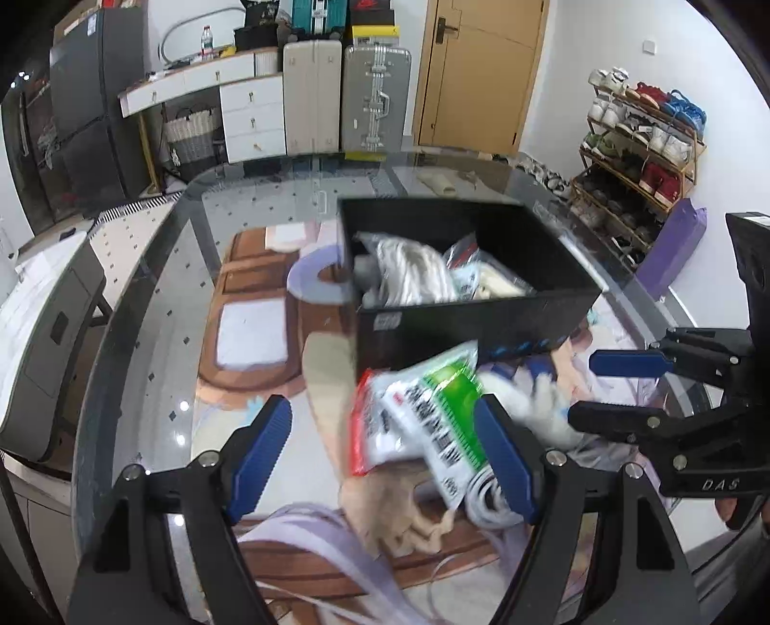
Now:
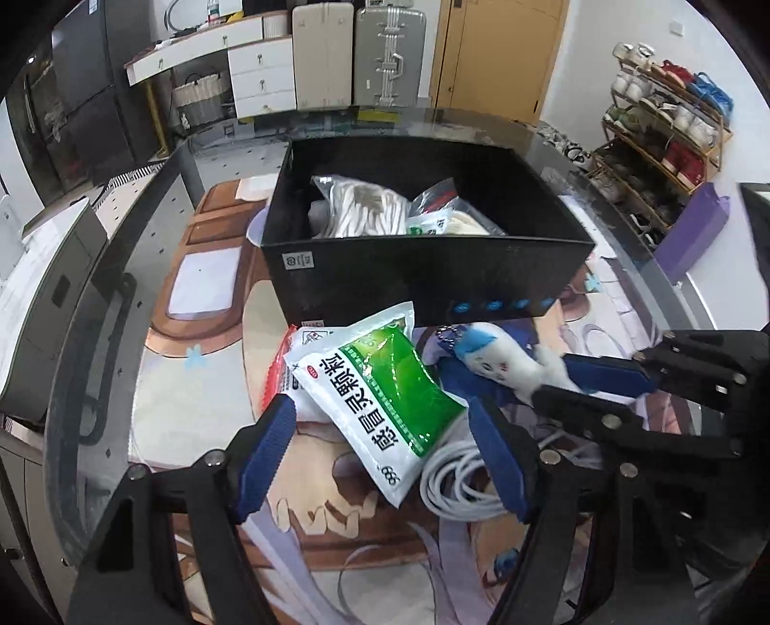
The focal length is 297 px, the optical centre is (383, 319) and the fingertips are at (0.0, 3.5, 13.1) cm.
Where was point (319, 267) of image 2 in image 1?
[401, 325]
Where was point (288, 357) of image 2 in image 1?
[375, 407]
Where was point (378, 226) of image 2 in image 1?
[429, 283]
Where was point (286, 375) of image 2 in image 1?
[371, 422]
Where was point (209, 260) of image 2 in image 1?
[251, 310]
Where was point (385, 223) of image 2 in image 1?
[435, 281]
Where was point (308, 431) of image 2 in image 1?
[387, 468]
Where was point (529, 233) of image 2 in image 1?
[548, 284]
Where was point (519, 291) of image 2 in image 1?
[542, 333]
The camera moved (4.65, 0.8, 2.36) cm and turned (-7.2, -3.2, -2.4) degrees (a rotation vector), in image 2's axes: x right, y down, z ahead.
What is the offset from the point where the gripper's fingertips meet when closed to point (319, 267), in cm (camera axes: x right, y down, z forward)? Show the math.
Match in image 1: (401, 325)
Lens distortion: small
Without the rotation = (401, 325) rotated by (7.2, 3.2, 2.4) degrees = (418, 289)
Disparity in x = 418 - 319 = 99 px
Pixels from centre = 418 - 383 = 35 px
Depth = (focal length · move right - pixels from centre · move ahead) / disparity = (297 · 4.65 - 35 · 2.36) / 99 = (1381.05 - 82.6) / 99 = 1298.45 / 99 = 13.1 cm
Right of the camera = (x - centre x) · depth / focal length = (319 - 383) · 13.1 / 297 = -2.8 cm
Down from the camera = (y - centre y) · depth / focal length = (267 - 319) · 13.1 / 297 = -2.3 cm
From the fingertips = (right, down, depth) - fingertips = (-2.8, -2.3, 13.1) - (0.0, 3.5, 13.1) = (-2.8, -5.8, 0.0) cm
If I closed now, would that point be between the fingertips? no
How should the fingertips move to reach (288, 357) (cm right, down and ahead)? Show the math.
Match in image 1: (375, 407)
Lens distortion: small
Without the rotation = (375, 407) rotated by (7.2, 3.2, 2.4) degrees = (389, 368)
Disparity in x = 389 - 288 = 101 px
Pixels from centre = 389 - 383 = 6 px
Depth = (focal length · move right - pixels from centre · move ahead) / disparity = (297 · 4.65 - 6 · 2.36) / 101 = (1381.05 - 14.16) / 101 = 1366.89 / 101 = 13.5 cm
Right of the camera ≈ -4.5 cm
Down from the camera ≈ 1.8 cm
From the fingertips = (right, down, depth) - fingertips = (-4.5, 1.8, 13.5) - (0.0, 3.5, 13.1) = (-4.5, -1.7, 0.4) cm
If I closed now, would that point be between the fingertips? maybe
